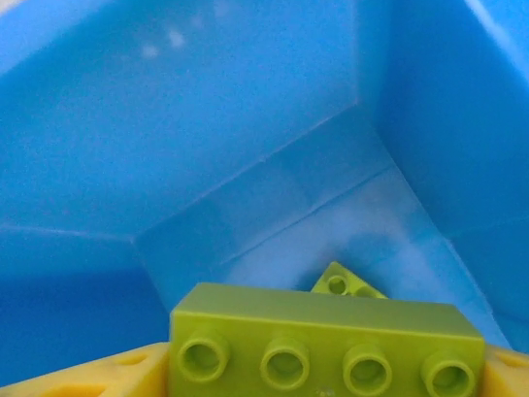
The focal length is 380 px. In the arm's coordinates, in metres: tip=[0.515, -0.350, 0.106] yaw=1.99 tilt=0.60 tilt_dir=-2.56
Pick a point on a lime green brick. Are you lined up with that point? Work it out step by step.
Lime green brick: pixel (325, 366)
Going straight down, the gripper lands at: (320, 364)
Gap right in the image ≈ 0.003 m
Gap up in the image ≈ 0.004 m
Image right, in the arm's axes = (cos(yaw), sin(yaw)) = (cos(1.99), sin(1.99)) = (-0.407, 0.913)
Image up, in the arm's axes = (-sin(yaw), cos(yaw)) = (-0.913, -0.407)
Move = gap right · image right + gap up · image up = 0.003 · (-0.407, 0.913) + 0.004 · (-0.913, -0.407) = (-0.005, 0.001) m
New position = tip + move = (0.515, -0.350) + (-0.005, 0.001) = (0.510, -0.349) m
Length of the move = √((-0.005)² + 0.001²) = 0.005 m
Lined up (within 0.02 m)? 0.005 < 0.02, so yes
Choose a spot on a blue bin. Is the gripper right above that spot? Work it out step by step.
Blue bin: pixel (195, 133)
Going straight down, the gripper lands at: (320, 364)
Gap right in the image ≈ -0.042 m
Gap up in the image ≈ 0.068 m
Image right, in the arm's axes = (cos(yaw), sin(yaw)) = (cos(1.99), sin(1.99)) = (-0.407, 0.913)
Image up, in the arm's axes = (-sin(yaw), cos(yaw)) = (-0.913, -0.407)
Move = gap right · image right + gap up · image up = -0.042 · (-0.407, 0.913) + 0.068 · (-0.913, -0.407) = (-0.045, -0.066) m
New position = tip + move = (0.515, -0.350) + (-0.045, -0.066) = (0.470, -0.416) m
Length of the move = √((-0.045)² + (-0.066)²) = 0.080 m
Lined up (within 0.02 m)? 0.080 ≥ 0.02, so no
